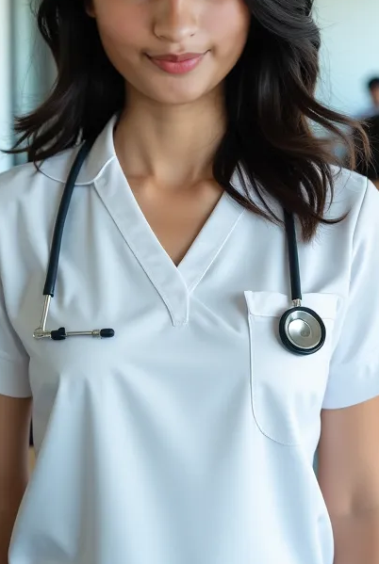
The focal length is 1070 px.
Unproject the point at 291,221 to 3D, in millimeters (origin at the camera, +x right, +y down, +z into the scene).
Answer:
(102, -60, 1063)

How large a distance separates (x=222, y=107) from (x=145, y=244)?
0.67 feet

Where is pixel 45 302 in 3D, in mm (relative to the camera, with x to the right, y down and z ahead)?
(-137, 20, 1017)

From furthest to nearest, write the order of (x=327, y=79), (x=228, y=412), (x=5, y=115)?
(x=5, y=115)
(x=327, y=79)
(x=228, y=412)

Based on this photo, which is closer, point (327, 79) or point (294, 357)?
point (294, 357)

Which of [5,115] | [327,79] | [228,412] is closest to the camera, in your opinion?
[228,412]

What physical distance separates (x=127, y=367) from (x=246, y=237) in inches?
7.6

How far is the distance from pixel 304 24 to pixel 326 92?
256 mm

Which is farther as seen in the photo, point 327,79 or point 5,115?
point 5,115

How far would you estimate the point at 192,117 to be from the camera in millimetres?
1125

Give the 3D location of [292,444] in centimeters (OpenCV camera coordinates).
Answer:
(9, 15, 99)

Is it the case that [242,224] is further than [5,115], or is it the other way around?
[5,115]

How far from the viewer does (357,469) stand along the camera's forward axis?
3.45 ft

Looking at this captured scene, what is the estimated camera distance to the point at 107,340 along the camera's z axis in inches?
38.7

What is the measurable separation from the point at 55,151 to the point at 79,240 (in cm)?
14

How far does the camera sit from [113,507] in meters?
0.98

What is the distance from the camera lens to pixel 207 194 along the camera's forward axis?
1113 mm

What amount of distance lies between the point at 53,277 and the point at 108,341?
93 mm

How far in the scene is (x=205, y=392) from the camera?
972 millimetres

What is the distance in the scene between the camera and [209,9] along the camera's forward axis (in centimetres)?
103

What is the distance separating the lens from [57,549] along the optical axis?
102cm

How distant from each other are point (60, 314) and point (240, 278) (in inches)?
7.0

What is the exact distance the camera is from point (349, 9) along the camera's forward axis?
11121mm
